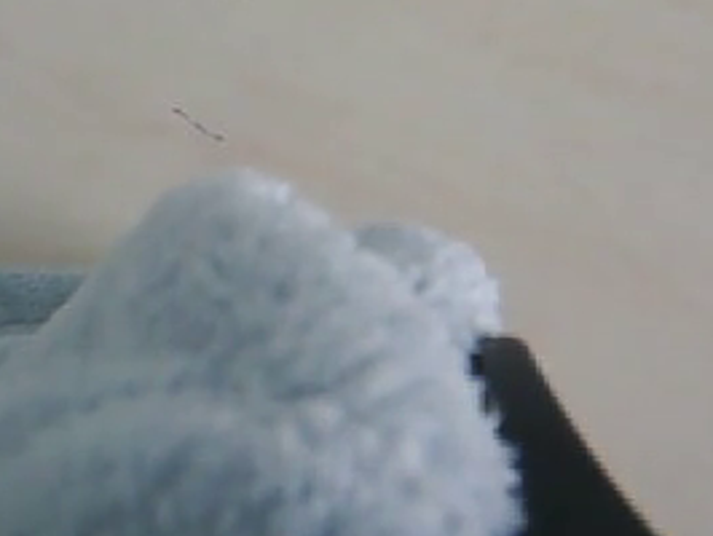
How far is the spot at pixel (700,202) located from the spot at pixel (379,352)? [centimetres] About 42.0 centimetres
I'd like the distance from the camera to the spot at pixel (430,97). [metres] About 0.504 metres
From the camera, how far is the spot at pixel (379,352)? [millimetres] About 102 millimetres
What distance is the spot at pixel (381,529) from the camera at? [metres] About 0.087 metres
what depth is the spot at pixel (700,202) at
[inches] About 19.7 inches
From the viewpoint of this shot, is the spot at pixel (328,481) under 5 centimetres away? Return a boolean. False
